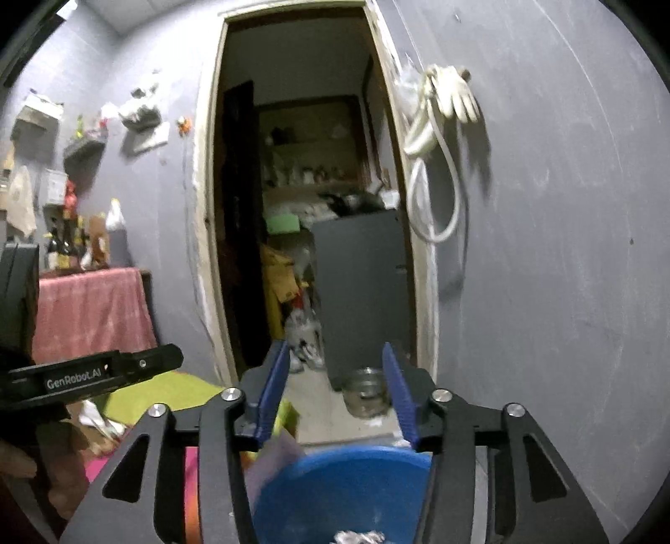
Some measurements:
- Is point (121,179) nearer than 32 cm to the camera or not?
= no
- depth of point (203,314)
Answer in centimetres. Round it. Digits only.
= 79
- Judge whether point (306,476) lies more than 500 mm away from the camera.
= no
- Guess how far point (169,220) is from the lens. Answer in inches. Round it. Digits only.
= 29
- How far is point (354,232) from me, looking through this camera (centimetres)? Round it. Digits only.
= 114
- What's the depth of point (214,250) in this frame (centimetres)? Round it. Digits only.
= 81
